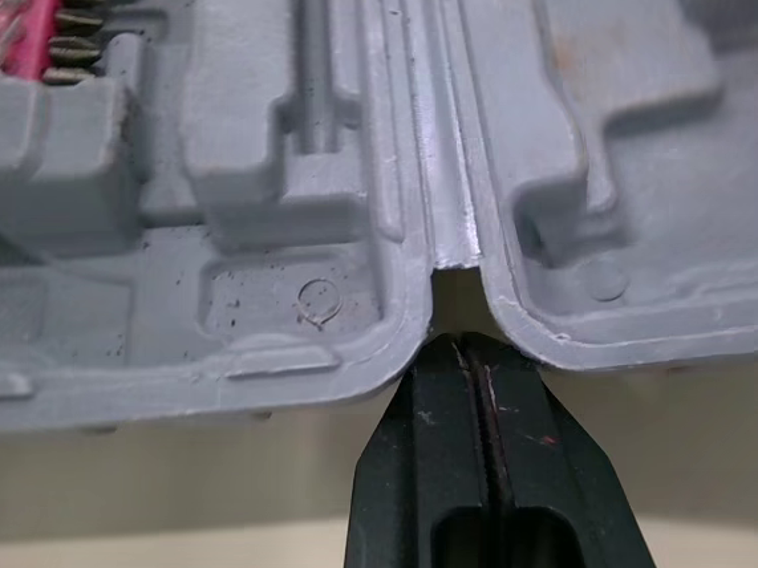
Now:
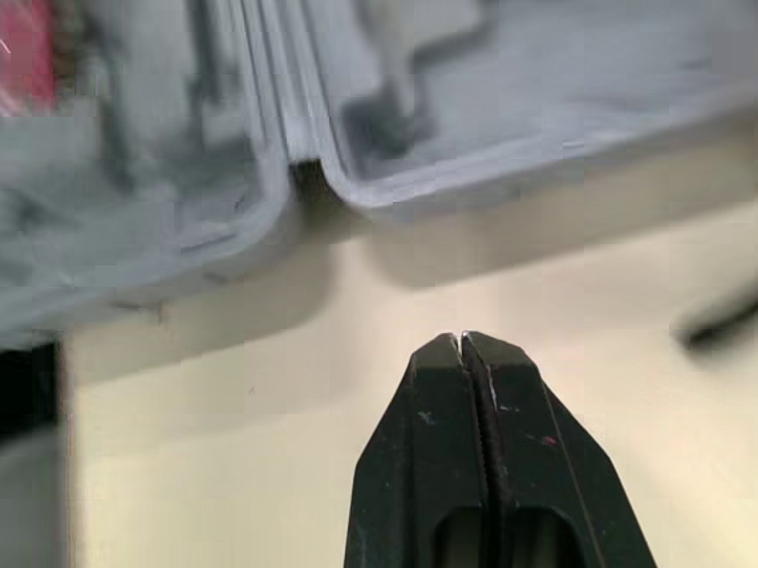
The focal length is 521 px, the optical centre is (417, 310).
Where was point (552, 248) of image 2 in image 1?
out of view
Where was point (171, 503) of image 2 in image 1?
out of view
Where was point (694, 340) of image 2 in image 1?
out of view
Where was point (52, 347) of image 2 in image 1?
out of view
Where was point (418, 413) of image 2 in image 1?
on the gripper
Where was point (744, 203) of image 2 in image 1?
out of view
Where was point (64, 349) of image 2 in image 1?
out of view
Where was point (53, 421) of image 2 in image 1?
out of view
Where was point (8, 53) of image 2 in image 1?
out of view
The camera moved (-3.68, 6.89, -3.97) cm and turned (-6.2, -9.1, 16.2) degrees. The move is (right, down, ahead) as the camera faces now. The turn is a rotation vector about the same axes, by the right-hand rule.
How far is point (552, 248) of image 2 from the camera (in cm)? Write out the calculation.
Same point in image 1: out of view, so can't triangulate
Depth ≈ 12.3 cm
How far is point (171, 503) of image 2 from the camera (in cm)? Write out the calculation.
Same point in image 1: out of view, so can't triangulate
Depth ≈ 12.5 cm
